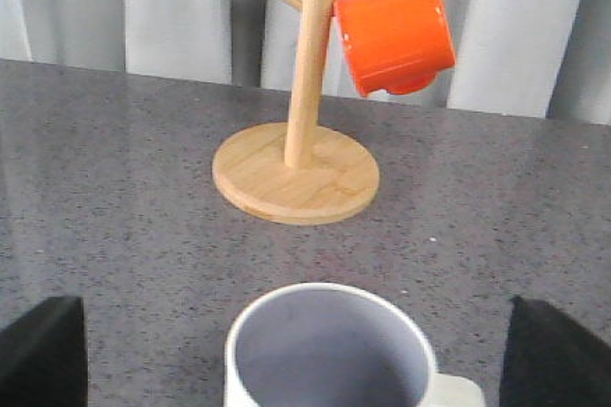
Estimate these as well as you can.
Input: From the viewpoint of someone facing the lens, which side is the orange mug on when compared to the wooden mug tree, left or right?
Output: left
Input: If the wooden mug tree is tapped gently on its right side as the camera sees it, so it shifts a bit, are the orange mug and the wooden mug tree further apart or closer together afterwards?
Output: further apart
Input: If you scatter-plot the objects' pixel coordinates on matplotlib's default y-up axes without inverting them, which of the orange mug or the cup is plotted lower?
Output: the orange mug
